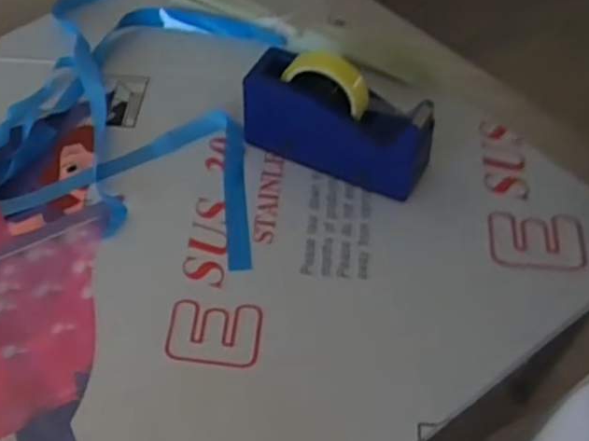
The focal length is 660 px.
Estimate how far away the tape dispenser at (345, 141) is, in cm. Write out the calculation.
Endpoints: (242, 90), (430, 156)
Physical span ≈ 21.7 cm
Apparent span = √((430 - 242)² + (156 - 90)²) = 199 px
Depth = focal length × physical span / apparent span = 660 × 21.7 / 199 = 72.0 cm
